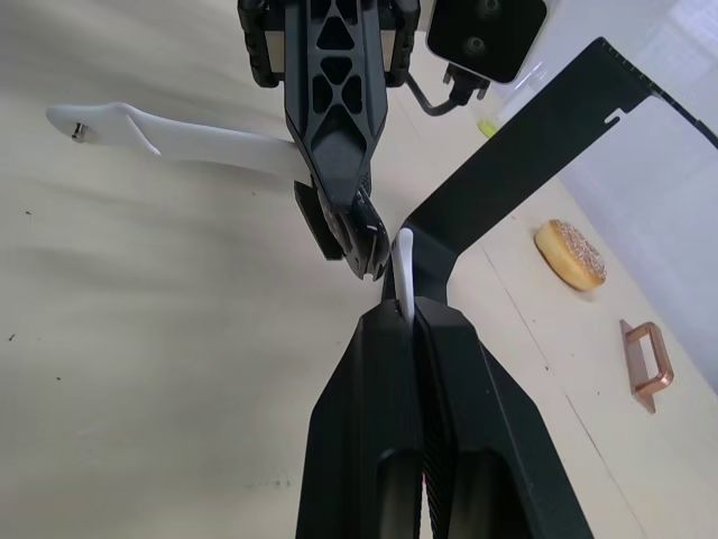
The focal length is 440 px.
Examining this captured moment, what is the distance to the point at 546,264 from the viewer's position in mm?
507

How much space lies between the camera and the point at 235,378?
18.6 centimetres

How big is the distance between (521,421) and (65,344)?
0.522 ft

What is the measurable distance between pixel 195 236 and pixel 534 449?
0.193m

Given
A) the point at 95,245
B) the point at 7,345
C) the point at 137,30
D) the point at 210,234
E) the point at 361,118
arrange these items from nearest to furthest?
the point at 361,118 → the point at 7,345 → the point at 95,245 → the point at 210,234 → the point at 137,30

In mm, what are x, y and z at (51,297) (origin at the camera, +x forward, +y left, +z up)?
(162, 115, -11)

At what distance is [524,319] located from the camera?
38.9 centimetres

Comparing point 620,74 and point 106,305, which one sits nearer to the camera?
point 106,305

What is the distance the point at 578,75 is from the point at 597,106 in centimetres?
2.1

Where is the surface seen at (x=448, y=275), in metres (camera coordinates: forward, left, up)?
(0.341, -0.068, -0.006)

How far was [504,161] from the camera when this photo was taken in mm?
290

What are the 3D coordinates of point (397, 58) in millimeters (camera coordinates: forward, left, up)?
(165, -14, 79)

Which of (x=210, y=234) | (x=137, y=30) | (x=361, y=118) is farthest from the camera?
(x=137, y=30)

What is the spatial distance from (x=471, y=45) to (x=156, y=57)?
0.688 ft

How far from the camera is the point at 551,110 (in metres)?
0.262

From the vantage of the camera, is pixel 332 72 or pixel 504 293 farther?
pixel 504 293

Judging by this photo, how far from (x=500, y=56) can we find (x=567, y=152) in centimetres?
12.5

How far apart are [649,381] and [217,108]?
1.557 ft

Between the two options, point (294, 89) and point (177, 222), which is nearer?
point (294, 89)

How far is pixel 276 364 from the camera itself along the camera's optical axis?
202 mm

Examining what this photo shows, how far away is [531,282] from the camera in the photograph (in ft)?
1.476

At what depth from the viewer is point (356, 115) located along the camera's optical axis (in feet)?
0.379

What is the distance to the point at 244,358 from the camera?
19.4 cm
